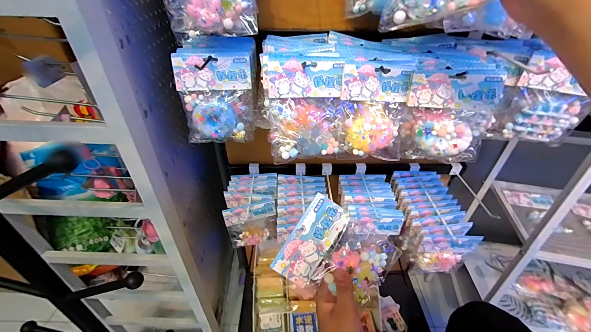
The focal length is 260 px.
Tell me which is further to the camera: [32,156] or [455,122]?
[32,156]

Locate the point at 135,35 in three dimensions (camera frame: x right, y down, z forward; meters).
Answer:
(-0.276, -0.225, 0.453)

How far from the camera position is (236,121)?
48.4 centimetres

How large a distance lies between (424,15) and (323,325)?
1.380 ft

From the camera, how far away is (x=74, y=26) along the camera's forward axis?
300 millimetres

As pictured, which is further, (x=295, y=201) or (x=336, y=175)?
(x=336, y=175)

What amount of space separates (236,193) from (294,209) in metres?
0.156

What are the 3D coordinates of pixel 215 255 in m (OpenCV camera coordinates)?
(-0.285, 0.320, 0.938)

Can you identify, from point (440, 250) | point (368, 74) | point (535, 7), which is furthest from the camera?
point (440, 250)

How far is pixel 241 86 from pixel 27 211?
17.85 inches

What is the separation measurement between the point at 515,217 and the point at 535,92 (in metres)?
0.388

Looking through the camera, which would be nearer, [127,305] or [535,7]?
[535,7]

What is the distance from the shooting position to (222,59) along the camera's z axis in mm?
438

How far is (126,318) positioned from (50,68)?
0.720m

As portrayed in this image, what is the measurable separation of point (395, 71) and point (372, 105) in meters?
0.065

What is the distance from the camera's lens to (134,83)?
0.454 meters

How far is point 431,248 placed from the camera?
23.45 inches

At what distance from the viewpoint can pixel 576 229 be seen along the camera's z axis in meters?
0.672

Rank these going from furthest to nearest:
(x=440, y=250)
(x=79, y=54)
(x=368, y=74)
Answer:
(x=440, y=250) → (x=368, y=74) → (x=79, y=54)

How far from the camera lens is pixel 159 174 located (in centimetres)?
47.0

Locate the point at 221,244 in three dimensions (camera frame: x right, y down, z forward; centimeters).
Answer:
(-28.7, 30.1, 101.5)

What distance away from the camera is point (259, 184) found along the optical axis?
69.9 cm

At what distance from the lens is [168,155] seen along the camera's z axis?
0.577m
